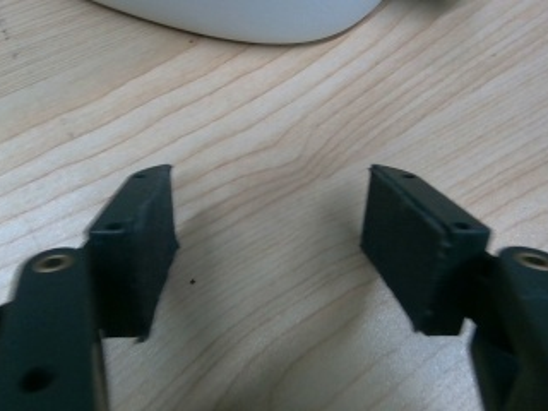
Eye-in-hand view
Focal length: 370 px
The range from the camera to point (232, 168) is 4.7 in.
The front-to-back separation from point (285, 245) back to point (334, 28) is 1.2 in.
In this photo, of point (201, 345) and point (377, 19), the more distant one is point (377, 19).
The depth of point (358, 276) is 4.2 in.
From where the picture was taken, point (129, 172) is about 4.5 in away.
